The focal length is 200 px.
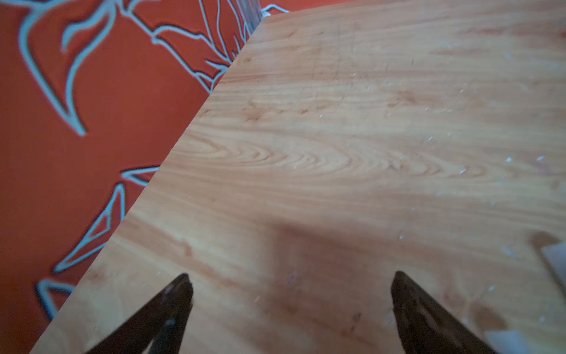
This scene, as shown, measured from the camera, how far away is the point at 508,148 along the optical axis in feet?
0.522

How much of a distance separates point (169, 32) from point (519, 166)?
440 mm

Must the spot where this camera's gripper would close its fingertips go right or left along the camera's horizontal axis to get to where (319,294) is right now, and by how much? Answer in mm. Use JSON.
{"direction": "right", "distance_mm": 24}

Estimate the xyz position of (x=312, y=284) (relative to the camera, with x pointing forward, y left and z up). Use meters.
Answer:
(0.148, -0.019, -0.080)

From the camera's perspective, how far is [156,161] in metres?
0.313

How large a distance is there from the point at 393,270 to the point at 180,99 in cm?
37.0

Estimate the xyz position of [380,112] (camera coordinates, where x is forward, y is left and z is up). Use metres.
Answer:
(0.215, -0.099, 0.058)

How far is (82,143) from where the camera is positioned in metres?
0.233

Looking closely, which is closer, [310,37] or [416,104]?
[416,104]

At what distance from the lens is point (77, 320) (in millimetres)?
186

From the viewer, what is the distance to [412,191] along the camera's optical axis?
6.42 inches

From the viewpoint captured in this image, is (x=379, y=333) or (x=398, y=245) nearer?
(x=379, y=333)

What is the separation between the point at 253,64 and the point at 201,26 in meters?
0.120

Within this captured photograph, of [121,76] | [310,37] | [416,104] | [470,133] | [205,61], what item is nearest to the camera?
[470,133]

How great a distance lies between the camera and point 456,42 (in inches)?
9.31

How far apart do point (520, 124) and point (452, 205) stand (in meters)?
0.095

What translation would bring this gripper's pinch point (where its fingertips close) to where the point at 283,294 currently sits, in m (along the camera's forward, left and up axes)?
(0.056, 0.003, -0.037)

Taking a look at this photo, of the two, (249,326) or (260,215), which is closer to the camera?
(249,326)

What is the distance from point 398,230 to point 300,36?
339 millimetres

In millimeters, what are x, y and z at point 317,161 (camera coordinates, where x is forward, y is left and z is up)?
(204, -31, 9)

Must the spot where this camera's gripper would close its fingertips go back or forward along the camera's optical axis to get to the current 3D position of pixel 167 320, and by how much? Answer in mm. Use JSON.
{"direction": "back", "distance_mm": 17}

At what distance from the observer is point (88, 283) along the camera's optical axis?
203mm

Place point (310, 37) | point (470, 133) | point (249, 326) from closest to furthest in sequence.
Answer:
point (249, 326), point (470, 133), point (310, 37)

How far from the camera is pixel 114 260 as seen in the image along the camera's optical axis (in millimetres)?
209

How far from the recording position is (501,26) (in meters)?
0.230

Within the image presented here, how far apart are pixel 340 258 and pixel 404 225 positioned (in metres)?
0.054

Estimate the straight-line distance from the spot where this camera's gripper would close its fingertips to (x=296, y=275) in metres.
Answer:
0.066
